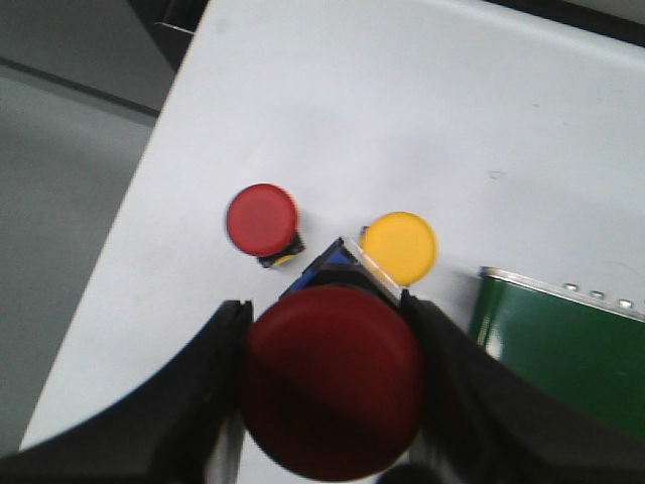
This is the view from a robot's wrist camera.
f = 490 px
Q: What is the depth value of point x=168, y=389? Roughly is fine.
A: Point x=168, y=389 sits about 3 in away.
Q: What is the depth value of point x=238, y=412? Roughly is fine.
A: Point x=238, y=412 sits about 4 in away.
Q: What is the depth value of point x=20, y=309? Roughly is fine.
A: Point x=20, y=309 sits about 45 in away.
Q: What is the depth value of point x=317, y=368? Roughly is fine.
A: Point x=317, y=368 sits about 4 in away.
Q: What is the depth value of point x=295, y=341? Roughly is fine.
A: Point x=295, y=341 sits about 4 in away.
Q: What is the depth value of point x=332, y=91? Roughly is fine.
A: Point x=332, y=91 sits about 14 in away.
